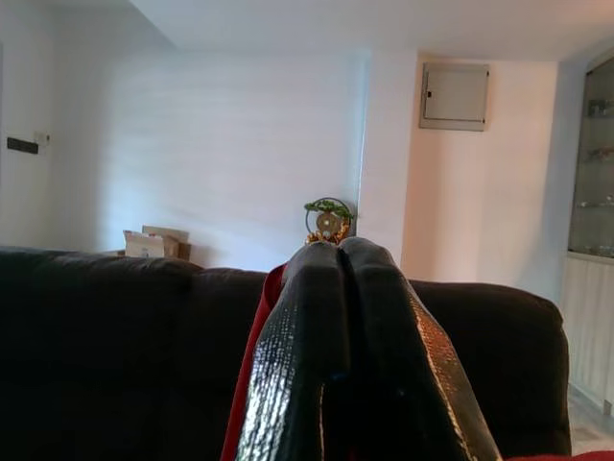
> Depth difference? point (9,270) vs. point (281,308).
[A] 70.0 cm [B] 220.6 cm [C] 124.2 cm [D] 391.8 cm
[A]
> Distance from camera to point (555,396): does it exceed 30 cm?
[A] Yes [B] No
[A]
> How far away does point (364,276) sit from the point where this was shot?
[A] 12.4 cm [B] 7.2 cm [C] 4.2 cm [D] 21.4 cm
[B]
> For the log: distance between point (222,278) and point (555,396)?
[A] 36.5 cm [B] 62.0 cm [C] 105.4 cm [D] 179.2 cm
[B]
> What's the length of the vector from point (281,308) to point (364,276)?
1.6 cm
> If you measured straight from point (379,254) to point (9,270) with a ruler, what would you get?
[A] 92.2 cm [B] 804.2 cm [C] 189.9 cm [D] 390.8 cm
[A]
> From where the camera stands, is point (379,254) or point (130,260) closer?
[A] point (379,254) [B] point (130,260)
[A]
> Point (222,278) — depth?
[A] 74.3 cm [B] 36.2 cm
[A]
